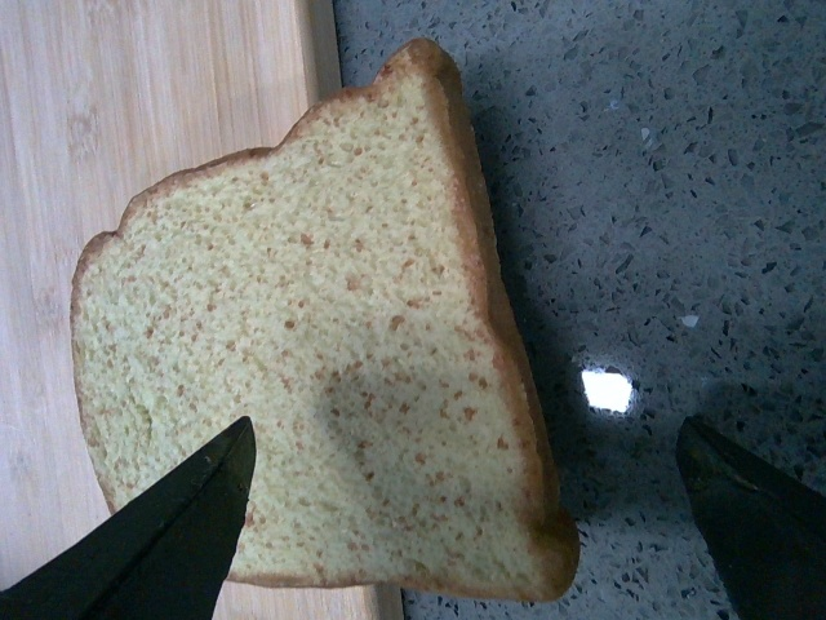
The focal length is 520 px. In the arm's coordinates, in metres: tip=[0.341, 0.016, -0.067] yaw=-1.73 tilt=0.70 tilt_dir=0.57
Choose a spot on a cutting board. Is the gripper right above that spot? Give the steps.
Cutting board: pixel (124, 93)
Where the gripper would land: (453, 431)
Gap right in the image ≈ -0.123 m
Gap up in the image ≈ 0.091 m
Image right, in the arm's axes = (cos(yaw), sin(yaw)) = (cos(-1.73), sin(-1.73)) = (-0.159, -0.987)
Image up, in the arm's axes = (-sin(yaw), cos(yaw)) = (0.987, -0.159)
Move = gap right * image right + gap up * image up = -0.123 * (-0.159, -0.987) + 0.091 * (0.987, -0.159) = (0.109, 0.107) m
Goal = tip + move = (0.341, 0.016) + (0.109, 0.107) = (0.450, 0.123) m
Length of the move = sqrt(0.109^2 + 0.107^2) = 0.153 m
Lined up (within 0.02 m)? 0.153 >= 0.02, so no
